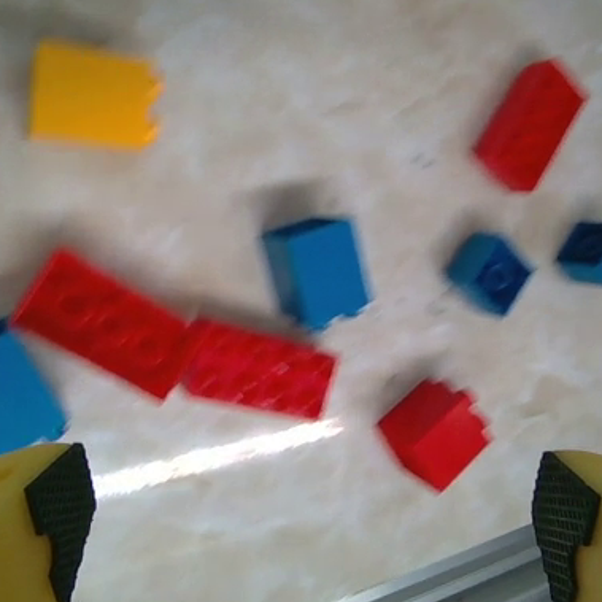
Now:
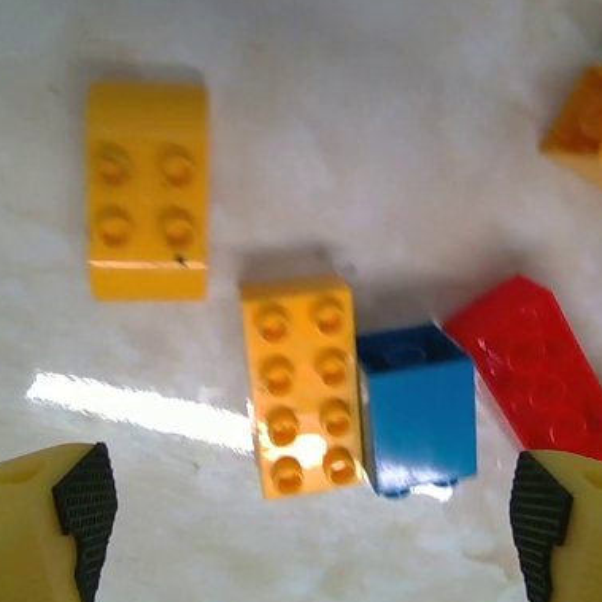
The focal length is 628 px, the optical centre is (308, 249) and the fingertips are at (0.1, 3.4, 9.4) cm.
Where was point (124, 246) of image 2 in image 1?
out of view
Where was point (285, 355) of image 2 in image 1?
out of view
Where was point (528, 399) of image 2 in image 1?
[103, 342]
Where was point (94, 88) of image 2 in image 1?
out of view
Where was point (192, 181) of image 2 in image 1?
out of view
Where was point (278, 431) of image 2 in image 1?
out of view
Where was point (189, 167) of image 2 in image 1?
out of view
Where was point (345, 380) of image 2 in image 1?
out of view
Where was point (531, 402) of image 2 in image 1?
[107, 344]
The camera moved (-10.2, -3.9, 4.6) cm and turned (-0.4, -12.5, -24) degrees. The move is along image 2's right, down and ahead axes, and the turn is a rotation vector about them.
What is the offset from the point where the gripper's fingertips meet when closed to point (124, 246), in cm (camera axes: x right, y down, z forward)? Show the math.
Same point in image 1: out of view, so can't triangulate
Estimated depth ≈ 16.4 cm
Right of the camera = (x - centre x) · depth / focal length = (124 - 308) · 16.4 / 628 = -4.8 cm
Down from the camera = (y - centre y) · depth / focal length = (246 - 249) · 16.4 / 628 = -0.1 cm
Offset = (right, down, depth) - fingertips = (-4.8, -0.1, 16.4) - (0.1, 3.4, 9.4) = (-4.9, -3.5, 7.0) cm
Between the fingers? no
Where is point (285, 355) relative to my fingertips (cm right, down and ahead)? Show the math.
Same point in image 1: out of view, so can't triangulate
Estimated depth ≈ 17.9 cm
Right of the camera = (x - centre x) · depth / focal length = (285 - 308) · 17.9 / 628 = -0.7 cm
Down from the camera = (y - centre y) · depth / focal length = (355 - 249) · 17.9 / 628 = 3.0 cm
Offset = (right, down, depth) - fingertips = (-0.7, 3.0, 17.9) - (0.1, 3.4, 9.4) = (-0.8, -0.4, 8.5) cm
Between the fingers? no
